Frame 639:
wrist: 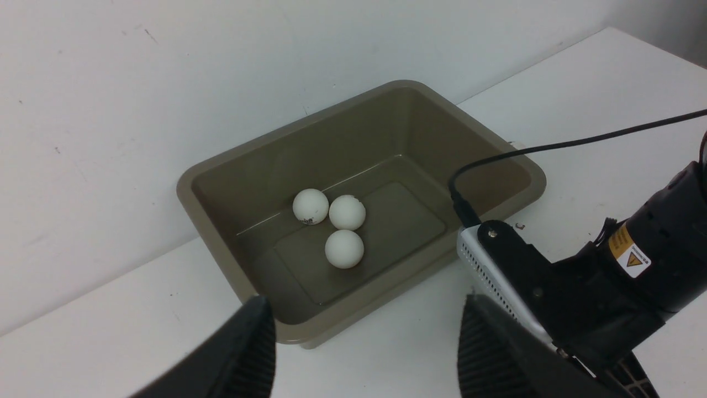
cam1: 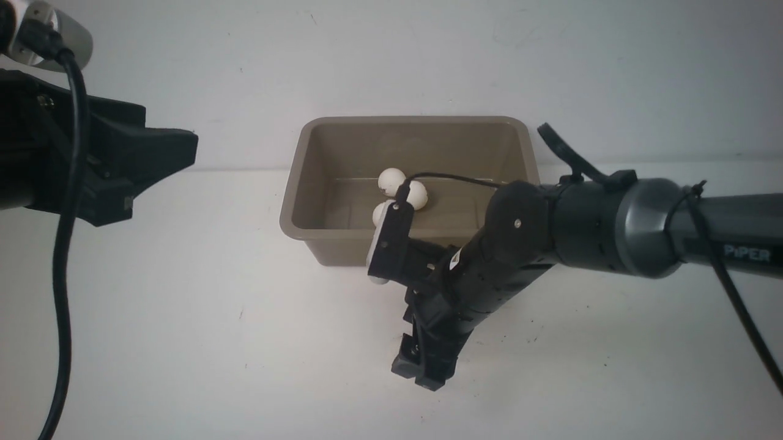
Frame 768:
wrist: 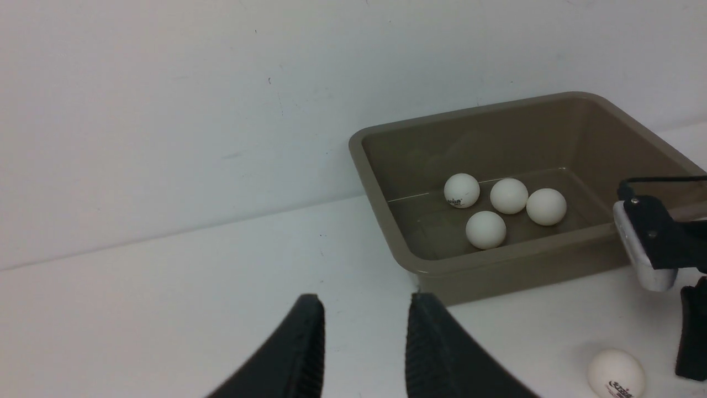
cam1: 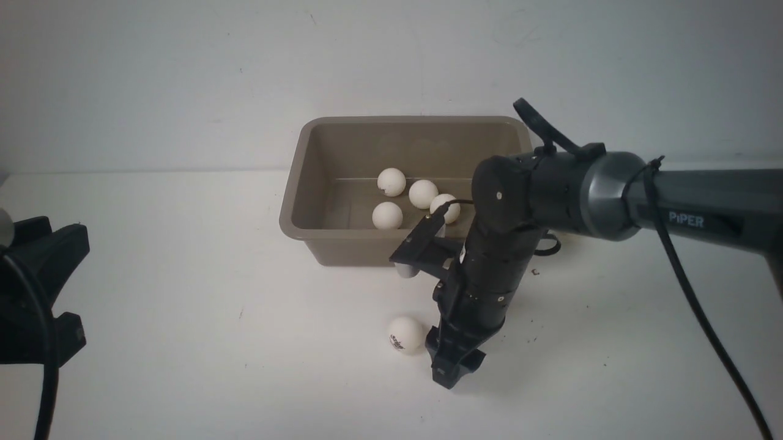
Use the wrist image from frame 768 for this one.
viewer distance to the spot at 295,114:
52.0 centimetres
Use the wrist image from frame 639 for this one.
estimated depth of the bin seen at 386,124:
59.4 centimetres
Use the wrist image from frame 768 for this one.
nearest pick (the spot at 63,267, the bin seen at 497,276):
the bin seen at 497,276
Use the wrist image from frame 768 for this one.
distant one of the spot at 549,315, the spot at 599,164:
the spot at 599,164
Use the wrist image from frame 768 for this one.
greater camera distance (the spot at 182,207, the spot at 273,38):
the spot at 182,207
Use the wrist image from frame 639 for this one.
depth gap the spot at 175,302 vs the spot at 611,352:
21.6 centimetres
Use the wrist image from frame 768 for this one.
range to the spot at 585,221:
55.1 centimetres
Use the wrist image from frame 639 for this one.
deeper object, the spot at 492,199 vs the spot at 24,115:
the spot at 492,199
